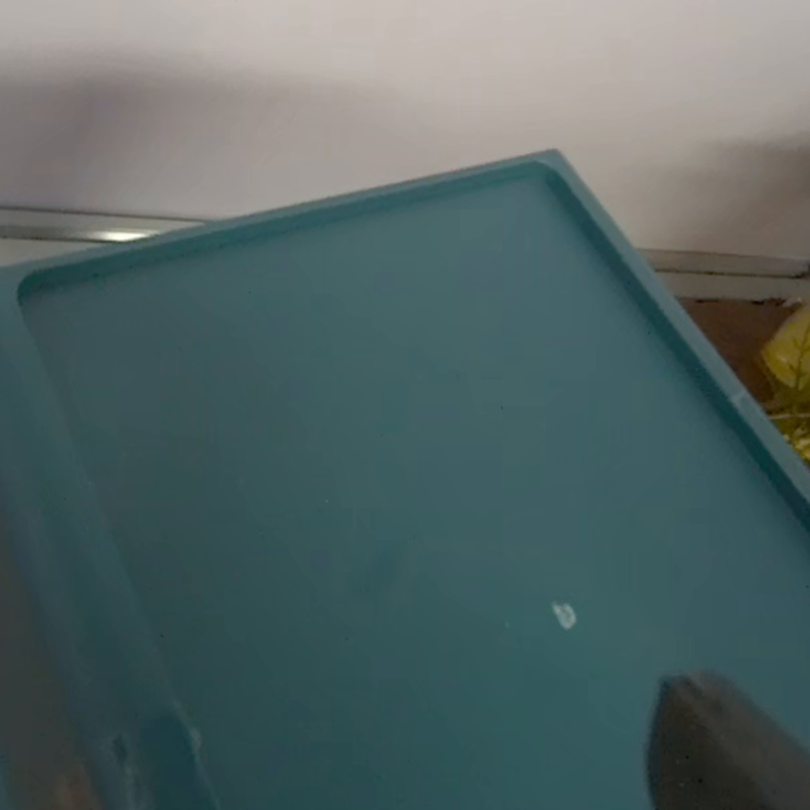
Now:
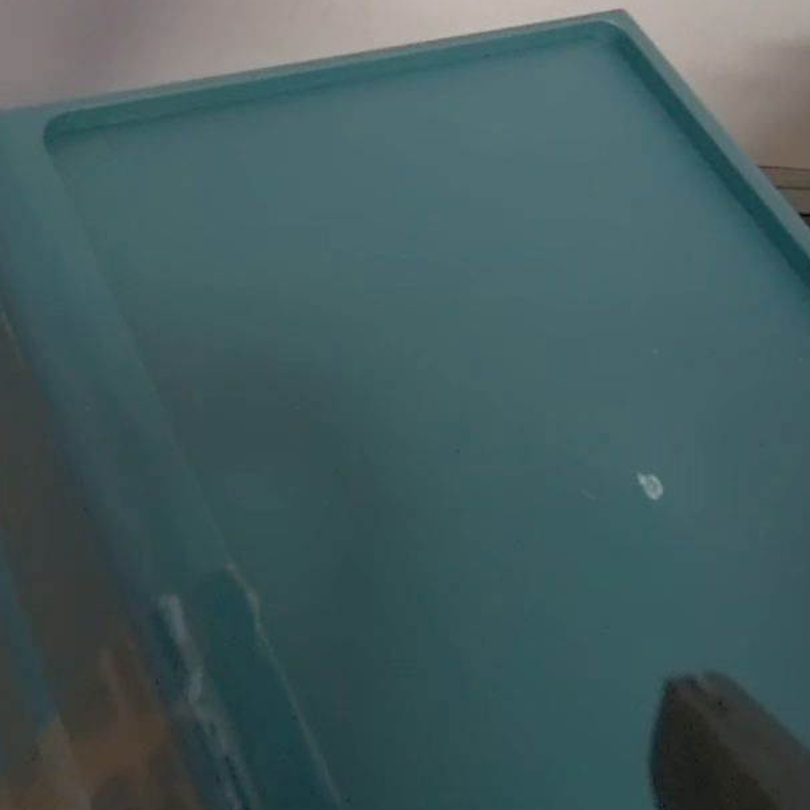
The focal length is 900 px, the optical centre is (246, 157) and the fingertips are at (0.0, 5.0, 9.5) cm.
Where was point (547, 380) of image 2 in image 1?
[473, 516]
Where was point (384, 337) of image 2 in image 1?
[324, 478]
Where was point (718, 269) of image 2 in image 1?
[635, 401]
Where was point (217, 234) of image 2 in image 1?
[173, 382]
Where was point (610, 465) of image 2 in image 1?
[527, 595]
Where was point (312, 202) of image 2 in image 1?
[261, 347]
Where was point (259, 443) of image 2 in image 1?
[207, 585]
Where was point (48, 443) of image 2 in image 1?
[12, 581]
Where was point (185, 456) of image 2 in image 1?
[137, 599]
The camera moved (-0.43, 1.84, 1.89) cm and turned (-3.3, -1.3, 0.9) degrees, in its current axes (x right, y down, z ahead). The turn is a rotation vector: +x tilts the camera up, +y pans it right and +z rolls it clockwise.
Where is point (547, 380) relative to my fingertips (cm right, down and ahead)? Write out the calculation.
Match in image 1: (473, 516)
Lens distortion: small, but non-square pixels can throw off triangulation
Depth by eye: about 16.7 cm
Right of the camera: about 5.6 cm
Down from the camera: about 3.8 cm
Offset = (right, down, depth) - fingertips = (5.6, 3.8, 16.7) - (0.0, 5.0, 9.5) = (5.6, -1.2, 7.2) cm
Would closing now pinch that exact spot? no
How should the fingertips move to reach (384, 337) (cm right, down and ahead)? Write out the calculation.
Match in image 1: (324, 478)
Lens distortion: small, but non-square pixels can throw off triangulation
Depth by eye: about 16.1 cm
Right of the camera: about 2.5 cm
Down from the camera: about 3.0 cm
Offset = (right, down, depth) - fingertips = (2.5, 3.0, 16.1) - (0.0, 5.0, 9.5) = (2.5, -2.0, 6.6) cm
Would closing now pinch that exact spot? no
